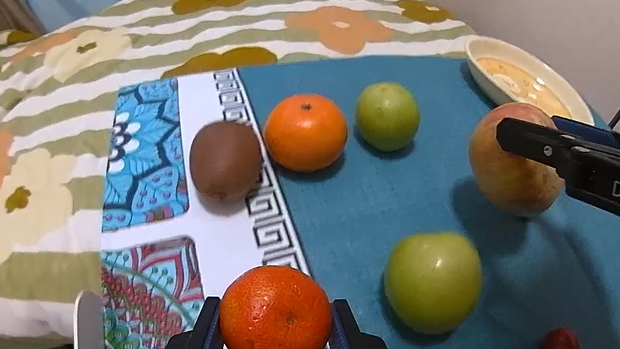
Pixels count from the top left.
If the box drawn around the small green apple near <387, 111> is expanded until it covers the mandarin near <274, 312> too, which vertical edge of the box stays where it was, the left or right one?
Right.

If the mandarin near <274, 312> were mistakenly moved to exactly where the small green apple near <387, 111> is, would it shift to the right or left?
Right.

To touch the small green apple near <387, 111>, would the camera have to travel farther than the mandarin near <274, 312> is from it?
Yes.

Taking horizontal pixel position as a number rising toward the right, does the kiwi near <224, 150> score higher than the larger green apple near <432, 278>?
No.

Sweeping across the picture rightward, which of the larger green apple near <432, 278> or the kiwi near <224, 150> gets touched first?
The kiwi.

